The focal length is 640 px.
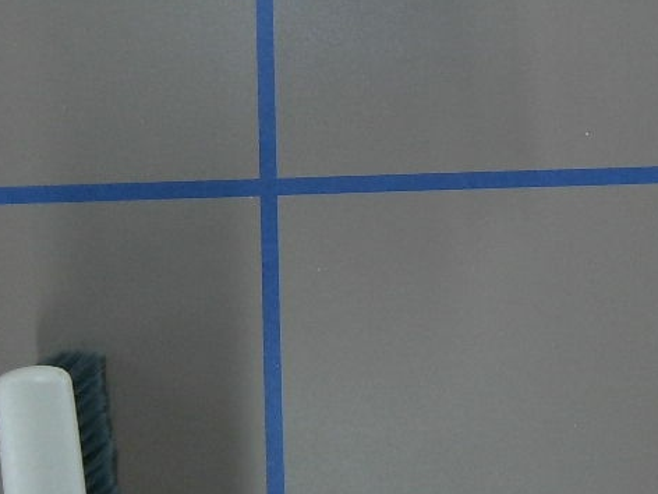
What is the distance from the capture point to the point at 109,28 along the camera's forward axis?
0.38 m

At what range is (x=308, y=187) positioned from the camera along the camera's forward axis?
369 mm

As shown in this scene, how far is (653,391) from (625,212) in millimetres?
104

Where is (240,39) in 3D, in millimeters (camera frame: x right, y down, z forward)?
(-50, -118, 372)

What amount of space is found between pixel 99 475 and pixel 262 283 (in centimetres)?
13.4

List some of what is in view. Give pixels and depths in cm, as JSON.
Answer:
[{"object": "beige brush", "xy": [50, 490], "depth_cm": 31.3}]

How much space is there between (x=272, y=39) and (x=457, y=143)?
0.399 ft

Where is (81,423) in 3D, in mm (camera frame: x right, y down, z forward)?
(-132, 94, 352)

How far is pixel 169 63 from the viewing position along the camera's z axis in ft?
1.22

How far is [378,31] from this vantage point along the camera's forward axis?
1.216 feet

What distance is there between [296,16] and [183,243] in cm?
14.5

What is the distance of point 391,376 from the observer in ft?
1.20

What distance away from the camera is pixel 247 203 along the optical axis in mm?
370

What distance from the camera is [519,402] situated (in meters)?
0.36

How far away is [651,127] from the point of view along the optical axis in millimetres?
366
